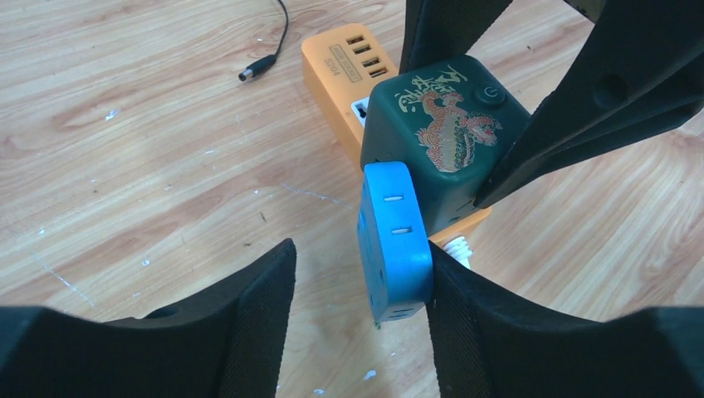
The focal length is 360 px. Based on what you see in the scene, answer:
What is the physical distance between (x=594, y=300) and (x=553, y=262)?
32 mm

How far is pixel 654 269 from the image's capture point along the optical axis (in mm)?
232

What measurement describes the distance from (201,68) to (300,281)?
0.168m

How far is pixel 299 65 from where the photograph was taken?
266 mm

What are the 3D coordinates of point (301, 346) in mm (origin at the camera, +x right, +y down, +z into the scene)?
(-29, 72, 180)

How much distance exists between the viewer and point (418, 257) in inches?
4.63

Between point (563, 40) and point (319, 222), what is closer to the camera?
point (319, 222)

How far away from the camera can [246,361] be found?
0.287 ft

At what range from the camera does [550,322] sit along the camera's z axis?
66mm

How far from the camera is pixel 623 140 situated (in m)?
0.133

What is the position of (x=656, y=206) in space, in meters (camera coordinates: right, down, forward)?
(0.215, 0.003, 0.256)

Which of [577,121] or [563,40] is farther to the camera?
[563,40]

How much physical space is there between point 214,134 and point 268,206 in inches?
2.43

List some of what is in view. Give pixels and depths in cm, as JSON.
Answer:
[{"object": "loose black barrel connector", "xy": [258, 68], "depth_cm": 24.7}, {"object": "orange power strip", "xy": [340, 62], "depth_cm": 23.0}, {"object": "wooden desk", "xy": [125, 166], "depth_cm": 20.9}, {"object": "dark green cube socket", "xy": [443, 141], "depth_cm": 13.5}, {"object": "plug", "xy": [393, 240], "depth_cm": 12.0}]

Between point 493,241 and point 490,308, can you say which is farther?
point 493,241

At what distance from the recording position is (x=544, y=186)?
0.817 ft

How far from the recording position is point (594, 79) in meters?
0.089

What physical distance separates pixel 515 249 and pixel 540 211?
0.036 m
